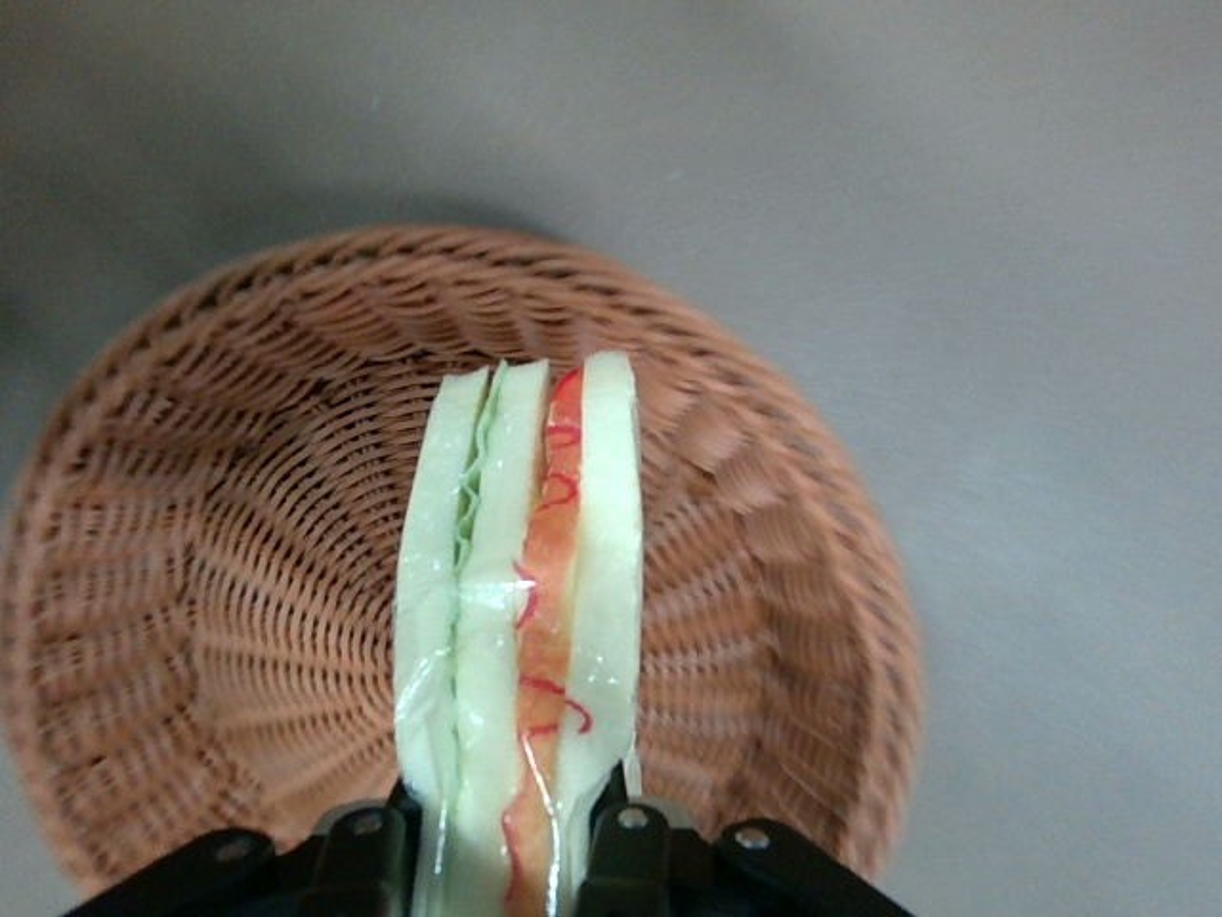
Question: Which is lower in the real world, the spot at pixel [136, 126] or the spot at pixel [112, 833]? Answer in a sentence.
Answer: The spot at pixel [136, 126] is lower.

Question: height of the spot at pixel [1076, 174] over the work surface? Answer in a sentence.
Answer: Its height is 0.0 centimetres.

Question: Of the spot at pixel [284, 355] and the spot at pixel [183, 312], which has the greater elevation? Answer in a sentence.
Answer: The spot at pixel [183, 312] is higher.

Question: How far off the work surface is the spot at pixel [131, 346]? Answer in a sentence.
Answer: Its height is 5.2 centimetres.

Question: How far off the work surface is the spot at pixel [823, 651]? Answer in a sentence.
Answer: It's 3.2 centimetres up.

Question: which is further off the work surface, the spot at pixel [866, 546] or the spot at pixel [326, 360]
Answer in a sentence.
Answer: The spot at pixel [866, 546] is higher.

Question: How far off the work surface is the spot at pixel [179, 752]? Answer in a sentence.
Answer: Its height is 2.3 centimetres.

